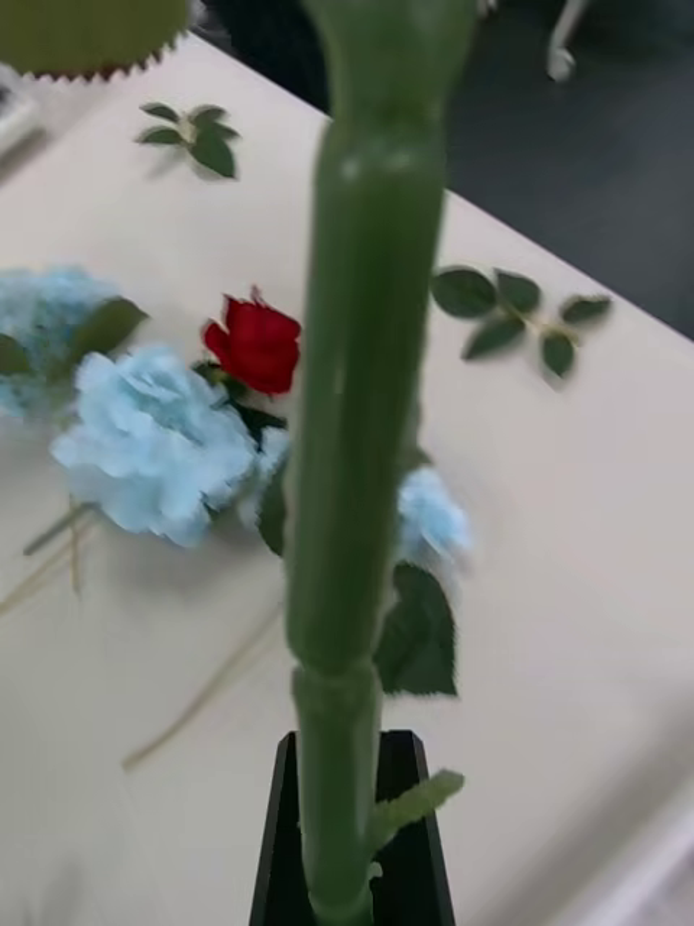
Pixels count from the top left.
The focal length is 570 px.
**Answer with the object that is smaller in real life, the blue flower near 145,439 or the rose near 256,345.**
The rose

**quick one: does the rose move right or left to get to the blue flower?**
Left

**Looking through the camera, how would the blue flower near 145,439 have to move, left/right, up/down and forward/back, to end up at the big leaf near 418,644? Answer in mm.**
Right by 193 mm, down by 144 mm, back by 4 mm

**To put the rose at the big leaf, which way in the frame must it move? Answer with up or down.**
Down

